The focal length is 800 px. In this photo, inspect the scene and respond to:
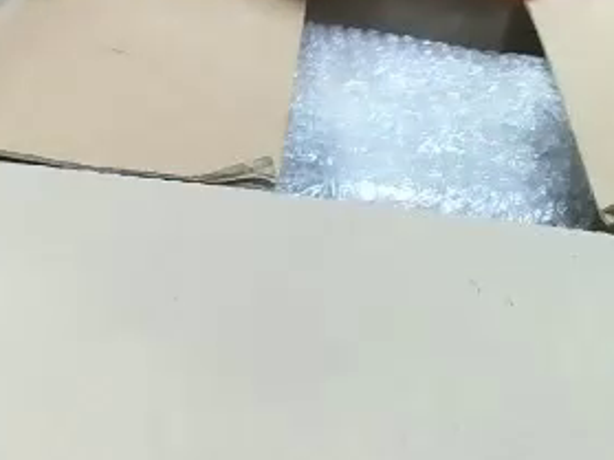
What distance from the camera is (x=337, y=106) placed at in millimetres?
331

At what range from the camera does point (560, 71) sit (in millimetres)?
323

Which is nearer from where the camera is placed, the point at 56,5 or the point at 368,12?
the point at 56,5

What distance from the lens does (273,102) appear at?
270 millimetres

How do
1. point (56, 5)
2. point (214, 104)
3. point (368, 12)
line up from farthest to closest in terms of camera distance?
point (368, 12), point (56, 5), point (214, 104)

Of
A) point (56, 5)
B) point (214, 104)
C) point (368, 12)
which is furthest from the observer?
point (368, 12)

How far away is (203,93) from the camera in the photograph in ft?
0.88

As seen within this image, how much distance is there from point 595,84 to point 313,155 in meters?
0.12

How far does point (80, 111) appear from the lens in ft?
0.81

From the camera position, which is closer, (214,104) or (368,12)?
(214,104)

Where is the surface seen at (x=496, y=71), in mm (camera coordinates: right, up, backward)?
(89, 76, -367)

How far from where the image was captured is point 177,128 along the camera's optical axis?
247 millimetres

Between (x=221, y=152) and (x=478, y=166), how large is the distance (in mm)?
114

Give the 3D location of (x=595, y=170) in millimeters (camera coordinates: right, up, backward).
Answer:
(97, 21, -257)

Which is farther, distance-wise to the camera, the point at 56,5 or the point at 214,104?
the point at 56,5

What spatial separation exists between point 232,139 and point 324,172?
0.06 metres

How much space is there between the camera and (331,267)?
0.585 ft

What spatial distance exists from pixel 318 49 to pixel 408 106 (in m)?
0.06

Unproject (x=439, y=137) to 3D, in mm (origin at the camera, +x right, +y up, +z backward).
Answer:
(53, 38, -317)

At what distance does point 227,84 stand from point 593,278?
147 mm

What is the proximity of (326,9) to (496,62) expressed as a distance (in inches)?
3.83

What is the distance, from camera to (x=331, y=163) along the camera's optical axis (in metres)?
0.30

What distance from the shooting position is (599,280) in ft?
0.61
